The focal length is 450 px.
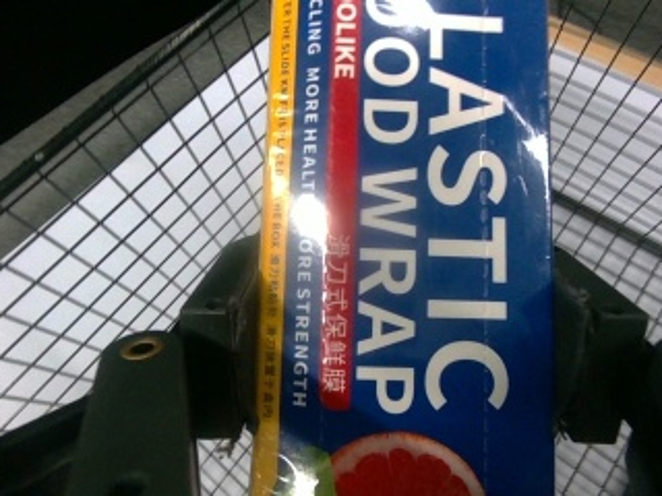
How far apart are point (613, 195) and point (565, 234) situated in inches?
1.56

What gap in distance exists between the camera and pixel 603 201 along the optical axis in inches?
10.14

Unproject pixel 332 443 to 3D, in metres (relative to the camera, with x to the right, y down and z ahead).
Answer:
(0.000, 0.029, 0.067)

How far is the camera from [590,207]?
0.257 metres

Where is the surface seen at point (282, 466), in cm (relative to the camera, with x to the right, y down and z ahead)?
(-0.7, 3.3, 6.8)

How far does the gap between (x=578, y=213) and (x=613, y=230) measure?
0.067 ft

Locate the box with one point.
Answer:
[435, 257]

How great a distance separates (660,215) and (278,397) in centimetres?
27.0

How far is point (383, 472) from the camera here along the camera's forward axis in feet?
0.220

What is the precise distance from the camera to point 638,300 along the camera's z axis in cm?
23.3

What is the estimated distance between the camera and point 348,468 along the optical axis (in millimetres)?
67

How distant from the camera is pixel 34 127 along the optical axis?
1.029m

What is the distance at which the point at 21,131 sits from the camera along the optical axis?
3.350ft

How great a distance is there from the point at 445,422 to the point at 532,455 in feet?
0.046

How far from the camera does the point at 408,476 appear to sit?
0.067 m
